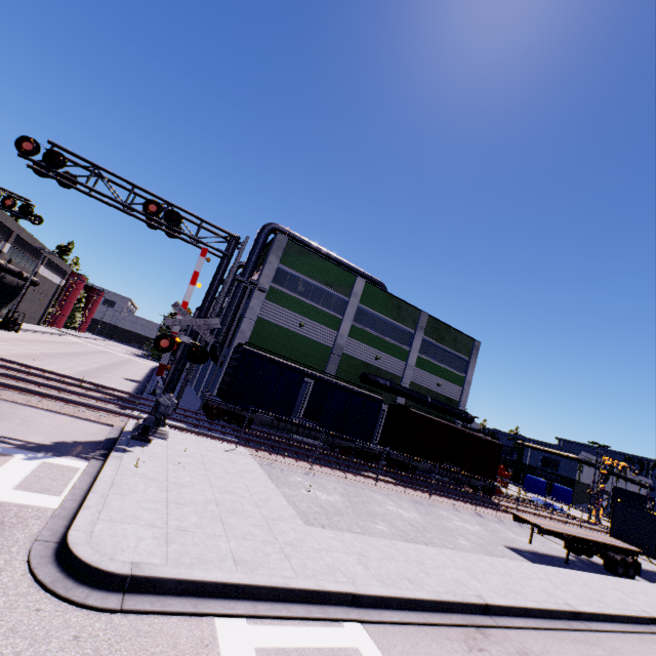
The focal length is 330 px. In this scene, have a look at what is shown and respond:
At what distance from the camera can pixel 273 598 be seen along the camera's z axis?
5.88m

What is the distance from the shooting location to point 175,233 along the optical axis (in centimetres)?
1476

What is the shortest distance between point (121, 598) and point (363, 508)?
1149 centimetres

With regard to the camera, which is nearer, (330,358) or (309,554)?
(309,554)

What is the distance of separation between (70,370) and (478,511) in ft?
96.6

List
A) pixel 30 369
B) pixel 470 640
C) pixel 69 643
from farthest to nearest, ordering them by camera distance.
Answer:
pixel 30 369
pixel 470 640
pixel 69 643

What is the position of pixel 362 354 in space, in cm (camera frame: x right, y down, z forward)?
(312, 238, 2983)

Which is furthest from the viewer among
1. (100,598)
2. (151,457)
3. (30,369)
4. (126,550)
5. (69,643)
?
(30,369)

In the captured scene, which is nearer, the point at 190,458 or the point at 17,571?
the point at 17,571

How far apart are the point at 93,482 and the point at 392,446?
21.7 metres

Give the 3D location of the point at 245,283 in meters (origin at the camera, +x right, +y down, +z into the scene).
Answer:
(-6.34, -3.43, 25.20)

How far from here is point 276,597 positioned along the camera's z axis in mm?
5906

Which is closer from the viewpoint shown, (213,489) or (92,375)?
(213,489)

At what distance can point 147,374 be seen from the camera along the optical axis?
38.3m

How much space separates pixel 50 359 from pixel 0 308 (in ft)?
86.0

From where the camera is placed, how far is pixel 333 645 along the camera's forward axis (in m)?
5.36

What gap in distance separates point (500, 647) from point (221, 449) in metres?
11.3

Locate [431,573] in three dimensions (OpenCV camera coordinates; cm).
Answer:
(277, 661, 883)

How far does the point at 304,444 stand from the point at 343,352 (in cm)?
859

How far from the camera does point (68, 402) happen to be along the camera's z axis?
13.4 meters

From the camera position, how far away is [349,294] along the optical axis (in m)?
29.5

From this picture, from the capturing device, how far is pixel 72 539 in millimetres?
5277

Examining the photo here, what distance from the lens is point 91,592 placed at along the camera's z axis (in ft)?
15.3
